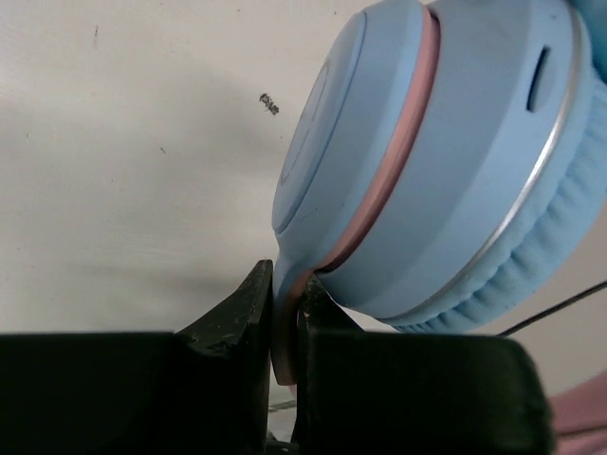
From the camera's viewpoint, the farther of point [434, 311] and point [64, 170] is point [64, 170].
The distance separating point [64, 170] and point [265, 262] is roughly 24 centimeters.
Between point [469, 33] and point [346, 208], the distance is 5 centimeters.
